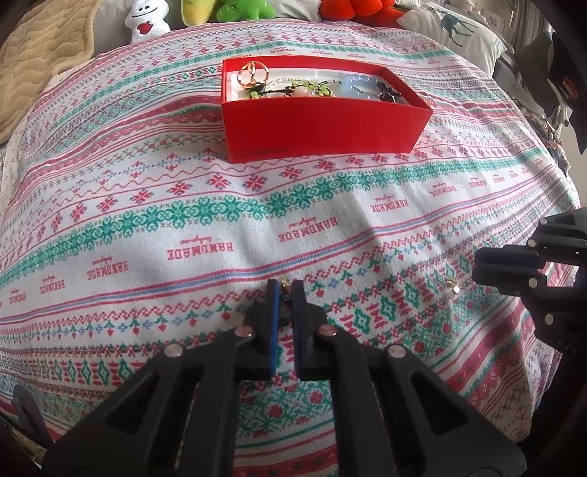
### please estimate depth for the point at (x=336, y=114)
Approx. 5.7 inches.

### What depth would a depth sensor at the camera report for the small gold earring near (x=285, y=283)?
Approx. 4.8 inches.

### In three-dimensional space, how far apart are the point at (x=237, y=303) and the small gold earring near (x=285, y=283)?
Approx. 1.1 inches.

